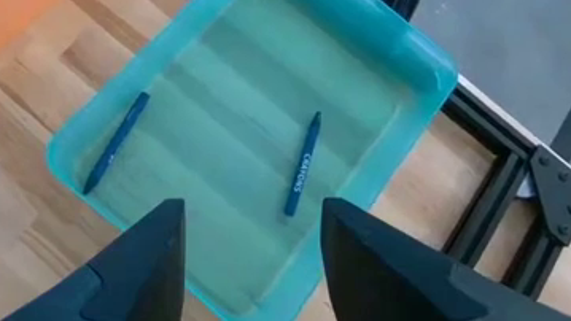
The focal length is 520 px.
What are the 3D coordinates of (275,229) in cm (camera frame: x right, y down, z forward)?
(-0.9, 5.3, 40.5)

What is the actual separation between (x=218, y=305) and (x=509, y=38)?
1.558 metres

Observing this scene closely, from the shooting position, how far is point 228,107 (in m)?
0.412

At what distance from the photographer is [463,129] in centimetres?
47.8

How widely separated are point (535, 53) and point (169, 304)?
1.820 meters

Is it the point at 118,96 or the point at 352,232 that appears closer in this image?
the point at 352,232

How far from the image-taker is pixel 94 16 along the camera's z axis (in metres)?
0.393

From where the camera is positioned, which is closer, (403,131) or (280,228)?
(280,228)

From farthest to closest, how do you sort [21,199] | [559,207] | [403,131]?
1. [559,207]
2. [403,131]
3. [21,199]

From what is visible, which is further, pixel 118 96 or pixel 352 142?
pixel 352 142

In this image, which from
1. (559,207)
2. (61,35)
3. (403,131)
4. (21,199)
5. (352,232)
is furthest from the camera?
(559,207)

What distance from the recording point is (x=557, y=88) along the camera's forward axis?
168.4 cm

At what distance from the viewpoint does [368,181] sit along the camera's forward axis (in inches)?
16.15

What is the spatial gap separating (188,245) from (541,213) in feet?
0.974

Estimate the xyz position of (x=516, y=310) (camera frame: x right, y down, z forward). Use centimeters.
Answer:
(2.8, 1.8, 6.8)

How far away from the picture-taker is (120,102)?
0.368 meters

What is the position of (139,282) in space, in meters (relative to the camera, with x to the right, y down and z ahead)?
(-0.020, 0.016, 0.067)

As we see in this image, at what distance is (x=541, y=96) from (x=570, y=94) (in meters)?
0.108

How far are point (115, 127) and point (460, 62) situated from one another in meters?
1.393

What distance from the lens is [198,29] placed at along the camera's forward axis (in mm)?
414

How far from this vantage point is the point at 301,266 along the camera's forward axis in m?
0.399

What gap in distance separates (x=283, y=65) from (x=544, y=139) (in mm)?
1402

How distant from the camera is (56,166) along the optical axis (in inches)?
12.23
